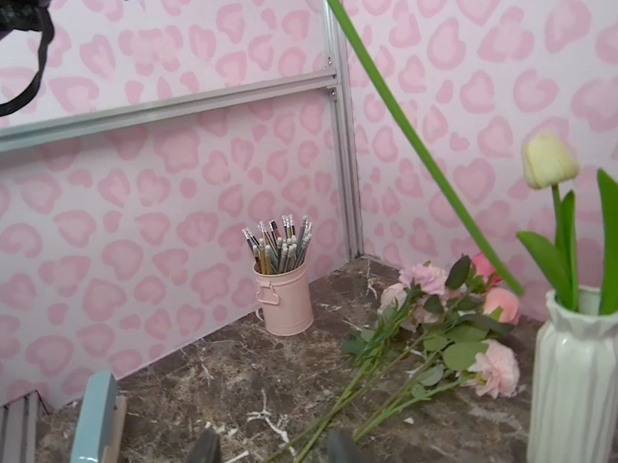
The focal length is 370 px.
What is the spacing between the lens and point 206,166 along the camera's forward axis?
698mm

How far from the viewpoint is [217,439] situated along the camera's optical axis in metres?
0.089

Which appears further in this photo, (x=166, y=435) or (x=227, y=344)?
(x=227, y=344)

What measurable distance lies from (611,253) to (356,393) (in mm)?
324

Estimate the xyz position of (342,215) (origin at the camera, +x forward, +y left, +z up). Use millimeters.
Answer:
(925, -77, 37)

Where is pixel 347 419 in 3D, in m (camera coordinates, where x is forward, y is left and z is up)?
(0.465, -0.047, -0.223)

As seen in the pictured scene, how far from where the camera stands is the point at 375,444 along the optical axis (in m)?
0.430

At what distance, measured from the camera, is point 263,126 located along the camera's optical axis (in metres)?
0.756

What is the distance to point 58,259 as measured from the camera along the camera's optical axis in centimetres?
57.1

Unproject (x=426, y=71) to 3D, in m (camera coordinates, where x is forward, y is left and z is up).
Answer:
(0.680, -0.204, 0.264)

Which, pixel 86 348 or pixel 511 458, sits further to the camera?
pixel 86 348

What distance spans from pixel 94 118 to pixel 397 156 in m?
0.568

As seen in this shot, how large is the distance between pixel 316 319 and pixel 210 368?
0.205 metres

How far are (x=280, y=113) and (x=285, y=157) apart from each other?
8.6 cm

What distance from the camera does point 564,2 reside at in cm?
51.4

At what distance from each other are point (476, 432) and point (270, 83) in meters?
0.612

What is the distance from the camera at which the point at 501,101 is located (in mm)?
603

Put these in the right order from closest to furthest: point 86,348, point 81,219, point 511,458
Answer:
point 511,458, point 81,219, point 86,348

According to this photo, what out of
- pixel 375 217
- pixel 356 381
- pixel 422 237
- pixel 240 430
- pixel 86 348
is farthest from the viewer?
pixel 375 217

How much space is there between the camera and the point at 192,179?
68.5 cm

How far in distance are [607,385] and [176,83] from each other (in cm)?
67.8

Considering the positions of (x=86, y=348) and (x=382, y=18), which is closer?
(x=86, y=348)

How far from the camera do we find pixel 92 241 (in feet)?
1.965
